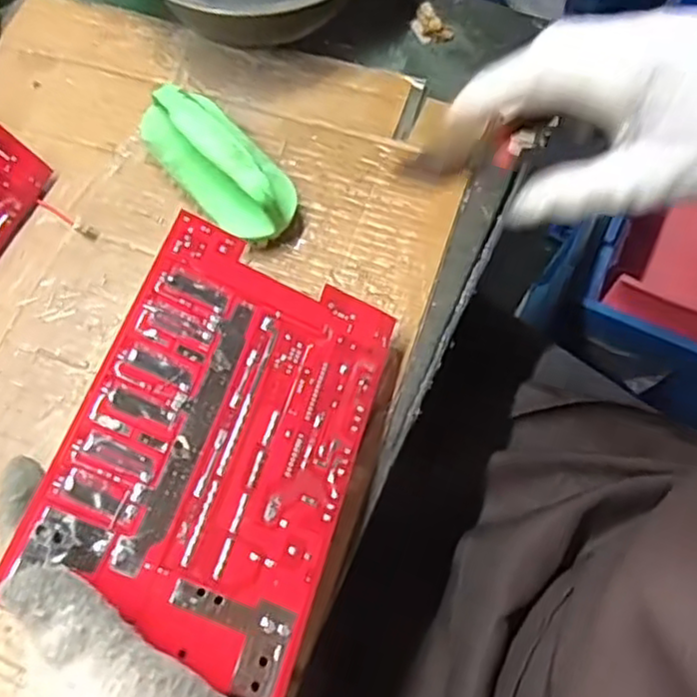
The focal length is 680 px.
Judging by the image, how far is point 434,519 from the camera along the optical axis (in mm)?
560

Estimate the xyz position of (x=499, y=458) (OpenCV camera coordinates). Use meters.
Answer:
(0.110, 0.081, 0.513)

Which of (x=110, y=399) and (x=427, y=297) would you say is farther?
(x=427, y=297)

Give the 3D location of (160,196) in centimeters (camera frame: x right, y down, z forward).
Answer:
(-12.2, -9.8, 43.4)

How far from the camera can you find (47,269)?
408 millimetres

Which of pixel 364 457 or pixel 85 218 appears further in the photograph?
pixel 85 218

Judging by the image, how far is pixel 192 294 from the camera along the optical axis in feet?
1.08

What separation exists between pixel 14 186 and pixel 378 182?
22.9cm

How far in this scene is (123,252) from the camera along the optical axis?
0.42 m

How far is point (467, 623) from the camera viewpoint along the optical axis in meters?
0.44

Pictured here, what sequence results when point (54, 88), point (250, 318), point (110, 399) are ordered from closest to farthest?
point (110, 399), point (250, 318), point (54, 88)

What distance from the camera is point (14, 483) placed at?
0.881 ft

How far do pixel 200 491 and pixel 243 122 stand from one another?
10.55 inches

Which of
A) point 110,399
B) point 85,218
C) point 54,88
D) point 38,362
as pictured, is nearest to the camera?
point 110,399

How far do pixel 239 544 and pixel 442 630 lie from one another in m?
0.23

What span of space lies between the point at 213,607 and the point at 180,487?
0.05m

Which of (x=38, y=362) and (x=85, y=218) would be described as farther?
(x=85, y=218)

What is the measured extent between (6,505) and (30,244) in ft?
0.67

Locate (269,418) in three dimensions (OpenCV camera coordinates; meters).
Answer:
(-0.038, 0.034, 0.327)

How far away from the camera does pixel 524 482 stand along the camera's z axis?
509 mm

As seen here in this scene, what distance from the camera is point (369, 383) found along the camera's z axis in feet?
1.17

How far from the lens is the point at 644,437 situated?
1.673ft

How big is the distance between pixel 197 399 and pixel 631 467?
32.2 cm
